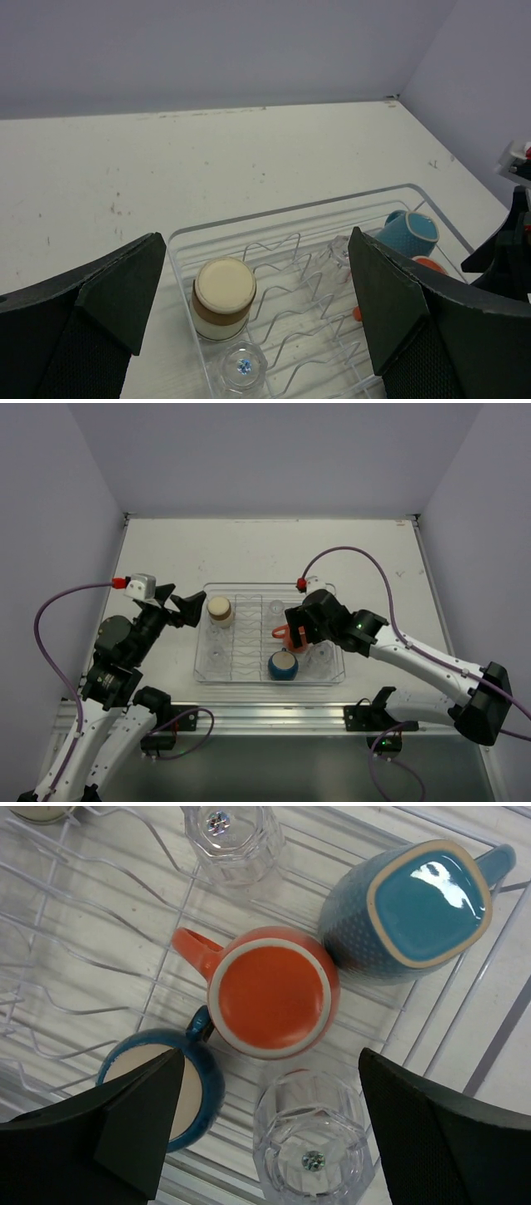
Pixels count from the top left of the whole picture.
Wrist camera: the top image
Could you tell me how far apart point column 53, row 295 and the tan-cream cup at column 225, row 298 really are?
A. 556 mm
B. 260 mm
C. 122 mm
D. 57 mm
B.
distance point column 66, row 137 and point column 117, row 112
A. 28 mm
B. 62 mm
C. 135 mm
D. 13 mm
C.
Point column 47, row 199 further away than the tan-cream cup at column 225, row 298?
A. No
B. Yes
B.
